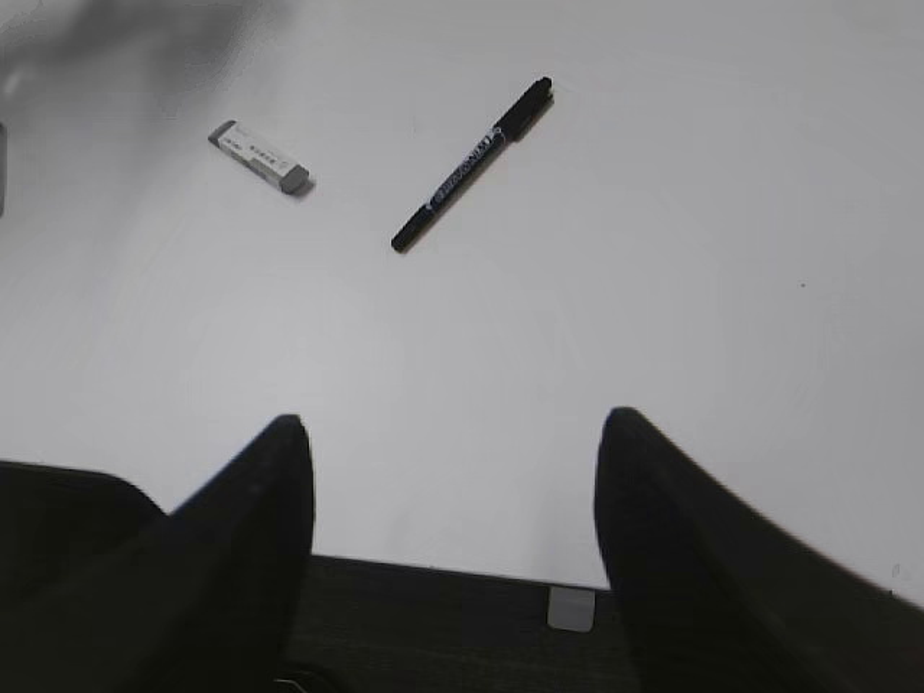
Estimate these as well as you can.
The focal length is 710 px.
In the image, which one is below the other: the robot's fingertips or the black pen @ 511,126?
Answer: The robot's fingertips.
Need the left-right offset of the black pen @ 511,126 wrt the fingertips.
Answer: 3.5 cm right.
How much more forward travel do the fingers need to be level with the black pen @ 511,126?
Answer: Approx. 30.0 cm.
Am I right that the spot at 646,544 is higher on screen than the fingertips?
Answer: No.
